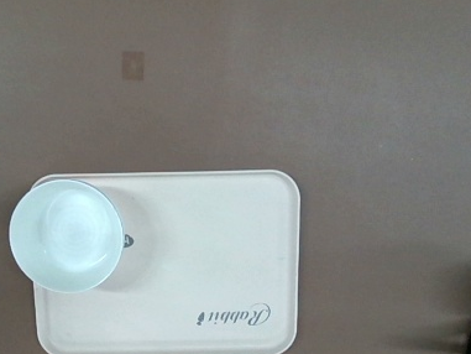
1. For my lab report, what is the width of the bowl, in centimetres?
12.1 cm.
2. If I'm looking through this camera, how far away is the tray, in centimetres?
56.0 cm.
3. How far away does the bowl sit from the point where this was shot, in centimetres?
53.6 cm.
